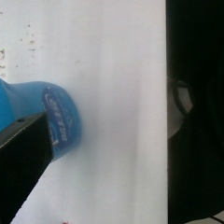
* **distance from camera to the point at <98, 76>:** 28.3 cm
* **d(the point at <161, 207>, the point at <74, 201>):** 12.5 cm
* **sensor-to-point at <175, 183> distance:** 38.6 cm
* **larger camera distance the point at <17, 46> or the point at <1, 100>:** The point at <17, 46>
